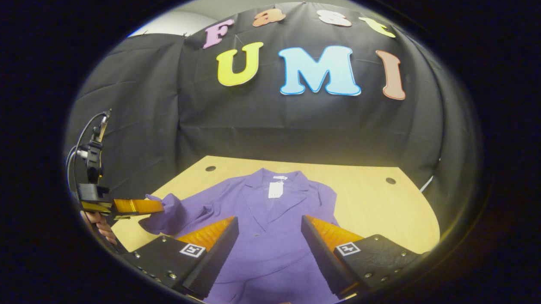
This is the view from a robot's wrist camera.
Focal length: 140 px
From where this photo was taken, how far away is the spot at pixel <241, 132>?
0.713 meters
How far does the spot at pixel <282, 66> lie from the point of view of this shot?
0.537 meters
Given the spot at pixel <224, 57> and the spot at pixel <159, 179>, return the one farther from the camera.
the spot at pixel <159, 179>
Along the viewing direction, how far away is the spot at pixel <299, 78>?
0.533 meters
What distance is there between the spot at pixel <299, 78> and the spot at pixel <282, 66>?
0.113 meters
The spot at pixel <212, 62> is how far from the camera?
0.642 meters
What's the z-distance of the spot at pixel <348, 105> from the camera?
0.491 meters
